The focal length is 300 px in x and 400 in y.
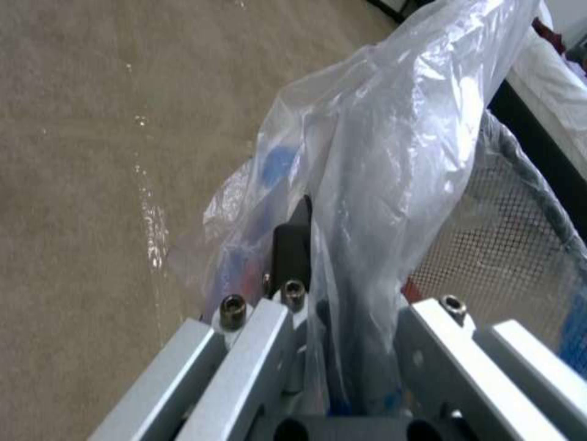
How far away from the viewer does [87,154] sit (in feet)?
1.810

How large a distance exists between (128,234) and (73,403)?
0.212 m

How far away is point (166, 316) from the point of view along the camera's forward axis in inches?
19.68

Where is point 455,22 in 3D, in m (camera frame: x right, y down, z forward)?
(0.060, -0.054, 0.110)

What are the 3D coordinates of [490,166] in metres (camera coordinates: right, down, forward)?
(0.118, -0.023, 0.177)

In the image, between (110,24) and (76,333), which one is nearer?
(76,333)

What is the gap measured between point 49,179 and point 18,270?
13.1 cm

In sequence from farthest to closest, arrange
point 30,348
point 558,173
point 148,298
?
point 558,173
point 148,298
point 30,348

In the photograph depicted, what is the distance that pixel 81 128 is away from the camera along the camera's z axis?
56.9cm

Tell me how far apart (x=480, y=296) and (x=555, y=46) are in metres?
2.470

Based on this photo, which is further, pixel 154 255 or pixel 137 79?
pixel 137 79

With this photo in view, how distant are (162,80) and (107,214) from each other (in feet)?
1.097

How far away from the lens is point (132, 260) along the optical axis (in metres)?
0.512

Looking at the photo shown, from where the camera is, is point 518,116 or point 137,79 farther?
point 518,116

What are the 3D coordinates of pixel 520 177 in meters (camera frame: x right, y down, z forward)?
(0.135, -0.018, 0.176)

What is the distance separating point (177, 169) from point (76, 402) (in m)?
0.364

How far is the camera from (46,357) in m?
0.396

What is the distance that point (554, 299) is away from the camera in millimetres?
176

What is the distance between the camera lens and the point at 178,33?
86.2cm

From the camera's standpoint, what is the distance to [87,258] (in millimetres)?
476

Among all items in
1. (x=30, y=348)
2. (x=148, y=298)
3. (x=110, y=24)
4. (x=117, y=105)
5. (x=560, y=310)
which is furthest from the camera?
(x=110, y=24)

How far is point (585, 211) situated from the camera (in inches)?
62.07

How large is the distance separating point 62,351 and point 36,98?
0.371 m
